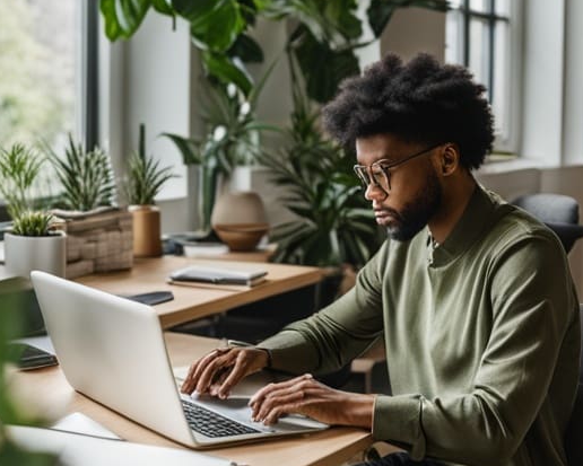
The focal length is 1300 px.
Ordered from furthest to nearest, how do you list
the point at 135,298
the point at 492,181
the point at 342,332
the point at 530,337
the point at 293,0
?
the point at 492,181, the point at 293,0, the point at 135,298, the point at 342,332, the point at 530,337

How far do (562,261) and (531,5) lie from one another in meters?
4.97

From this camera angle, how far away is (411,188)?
2.26m

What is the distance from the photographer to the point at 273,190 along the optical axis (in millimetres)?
4530

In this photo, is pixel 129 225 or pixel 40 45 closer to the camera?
pixel 129 225

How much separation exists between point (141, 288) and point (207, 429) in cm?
114

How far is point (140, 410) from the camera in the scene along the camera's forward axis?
203cm

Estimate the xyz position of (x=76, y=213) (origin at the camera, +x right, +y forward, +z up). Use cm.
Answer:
(-54, 323, 5)

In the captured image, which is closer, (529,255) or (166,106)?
(529,255)

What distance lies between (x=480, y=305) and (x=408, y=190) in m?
0.25

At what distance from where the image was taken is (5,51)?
3.98 m

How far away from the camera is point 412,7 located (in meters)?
4.89

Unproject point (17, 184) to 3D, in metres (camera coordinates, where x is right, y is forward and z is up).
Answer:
(-0.70, 3.31, 0.12)

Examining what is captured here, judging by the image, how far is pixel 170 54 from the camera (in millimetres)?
4327

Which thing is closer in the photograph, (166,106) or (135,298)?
(135,298)

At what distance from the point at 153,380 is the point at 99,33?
2602mm

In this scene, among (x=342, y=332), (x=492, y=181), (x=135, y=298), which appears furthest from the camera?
(x=492, y=181)

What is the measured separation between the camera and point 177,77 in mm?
4309

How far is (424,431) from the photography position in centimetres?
203

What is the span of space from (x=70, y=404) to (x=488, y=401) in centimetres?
69

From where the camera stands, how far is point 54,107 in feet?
13.8

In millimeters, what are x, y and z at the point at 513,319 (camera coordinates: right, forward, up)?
(350, 2054, -137)

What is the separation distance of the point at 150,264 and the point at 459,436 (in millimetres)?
1647
